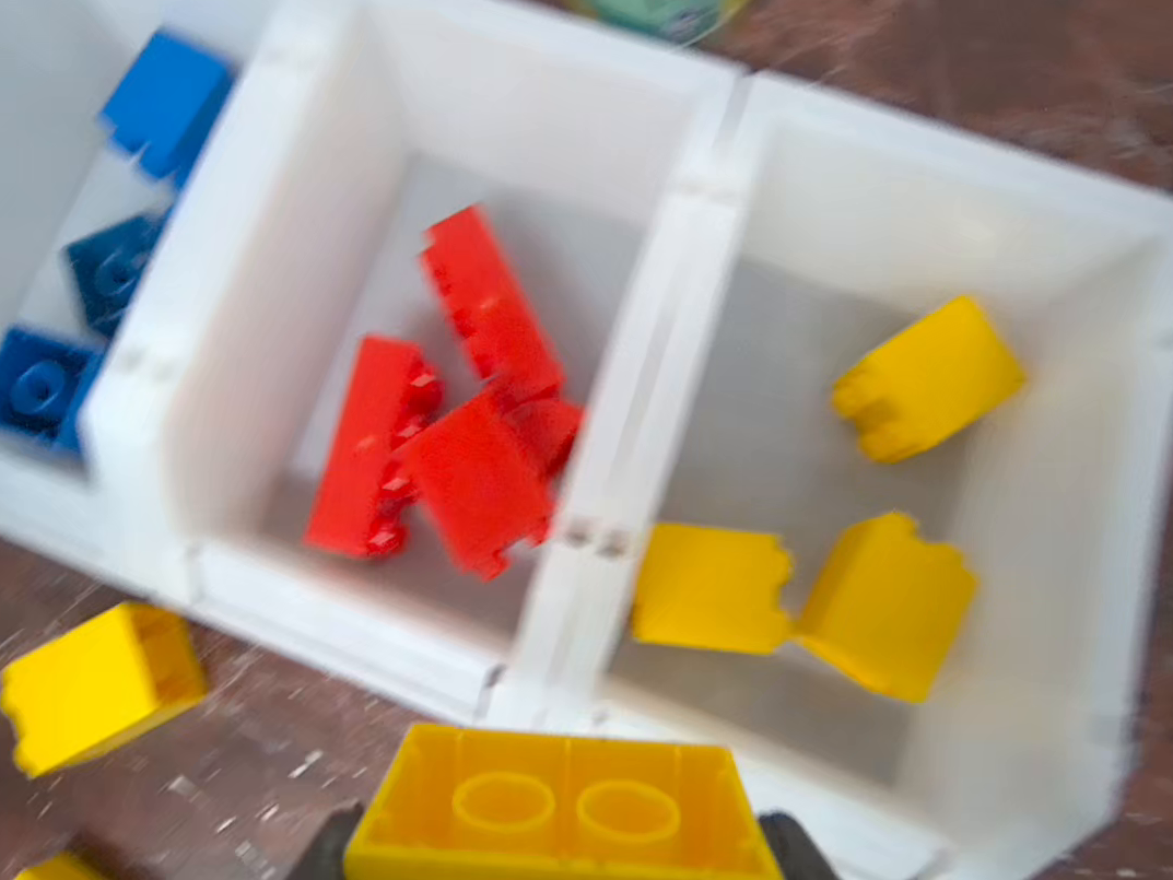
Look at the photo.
After spinning the image half a turn, is the square yellow brick at (106,680) on the left-hand side?
Answer: No.
If a gripper meant to grasp the rightmost of the square yellow brick at (106,680) or the small yellow brick at (711,579) in the image slipped onto the other one, which did it end up grasping?
Answer: The square yellow brick.
